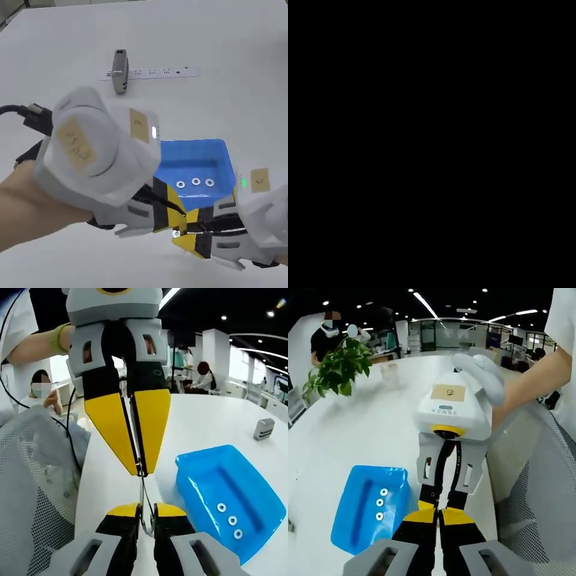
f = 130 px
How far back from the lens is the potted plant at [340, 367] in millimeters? 398 mm.
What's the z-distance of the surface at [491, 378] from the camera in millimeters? 87 mm.
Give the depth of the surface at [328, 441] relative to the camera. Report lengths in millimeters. 383 mm.
